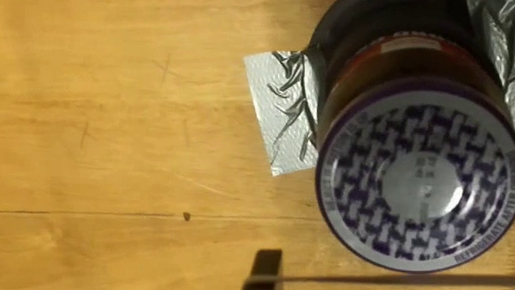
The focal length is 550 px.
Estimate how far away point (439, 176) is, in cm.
17.0
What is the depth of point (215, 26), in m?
0.289
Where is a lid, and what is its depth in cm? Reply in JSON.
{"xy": [421, 162], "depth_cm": 16.8}
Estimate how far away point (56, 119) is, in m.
0.320
